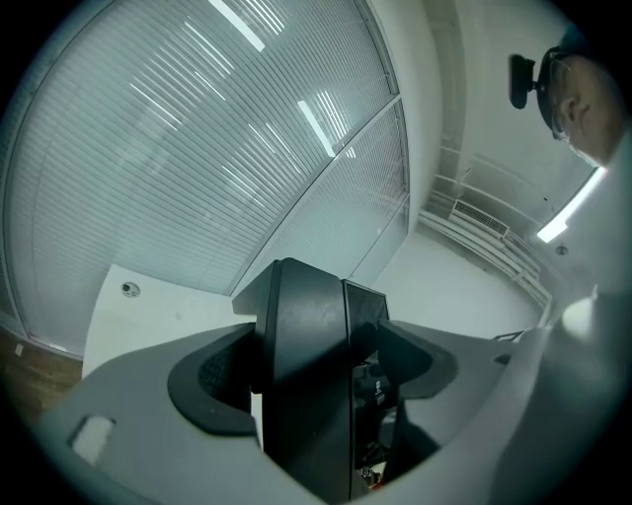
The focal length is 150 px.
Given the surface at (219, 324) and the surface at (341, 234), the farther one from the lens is the surface at (341, 234).
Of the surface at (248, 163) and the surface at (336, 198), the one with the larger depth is the surface at (336, 198).
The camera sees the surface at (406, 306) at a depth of 82.7 inches.
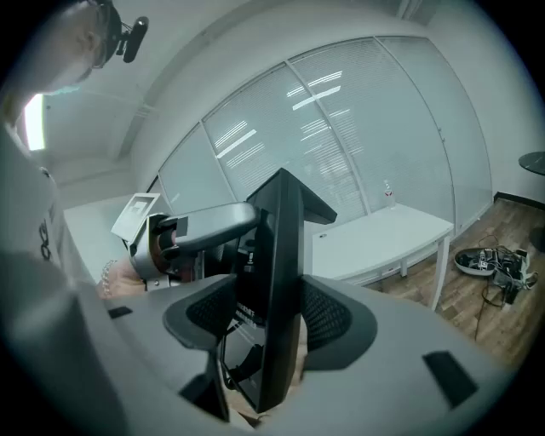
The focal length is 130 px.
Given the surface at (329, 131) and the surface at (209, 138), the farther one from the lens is the surface at (209, 138).
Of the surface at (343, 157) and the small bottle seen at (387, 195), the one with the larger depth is the surface at (343, 157).
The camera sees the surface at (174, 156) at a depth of 54.1 inches.
